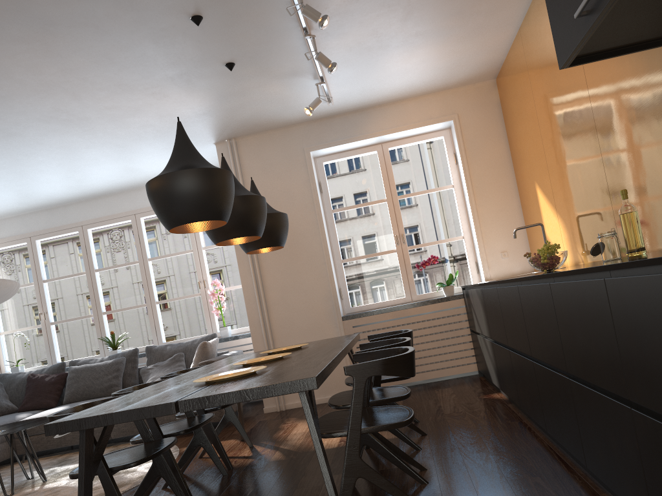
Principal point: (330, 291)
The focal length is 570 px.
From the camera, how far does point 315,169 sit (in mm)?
5875

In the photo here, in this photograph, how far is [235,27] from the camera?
144 inches

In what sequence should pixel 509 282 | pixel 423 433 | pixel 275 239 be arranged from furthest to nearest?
1. pixel 275 239
2. pixel 423 433
3. pixel 509 282

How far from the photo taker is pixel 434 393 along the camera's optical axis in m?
5.06

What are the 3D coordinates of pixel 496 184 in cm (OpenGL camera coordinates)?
(160, 103, -551)

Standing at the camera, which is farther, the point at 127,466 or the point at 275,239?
the point at 275,239

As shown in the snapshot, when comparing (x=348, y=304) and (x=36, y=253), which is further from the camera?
(x=36, y=253)

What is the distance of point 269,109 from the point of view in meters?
5.18

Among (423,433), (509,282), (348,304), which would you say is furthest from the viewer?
(348,304)

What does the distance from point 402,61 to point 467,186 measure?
1.43m

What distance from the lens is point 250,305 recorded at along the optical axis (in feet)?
19.0

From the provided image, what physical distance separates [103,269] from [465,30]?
4.92 metres

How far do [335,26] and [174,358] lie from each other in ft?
12.2

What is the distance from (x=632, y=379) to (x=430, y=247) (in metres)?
54.5

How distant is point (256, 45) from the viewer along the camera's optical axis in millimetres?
3938

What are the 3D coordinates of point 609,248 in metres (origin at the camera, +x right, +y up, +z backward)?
(1.35, 0.20, -2.78)

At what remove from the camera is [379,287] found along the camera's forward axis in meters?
56.3

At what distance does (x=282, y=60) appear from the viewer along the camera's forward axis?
424cm

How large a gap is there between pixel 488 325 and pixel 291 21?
2.53 metres

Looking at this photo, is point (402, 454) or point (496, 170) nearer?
point (402, 454)

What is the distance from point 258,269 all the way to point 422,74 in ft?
7.83

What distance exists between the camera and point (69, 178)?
6074 mm

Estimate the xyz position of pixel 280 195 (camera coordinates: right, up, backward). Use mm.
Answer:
(-510, 962, -5750)
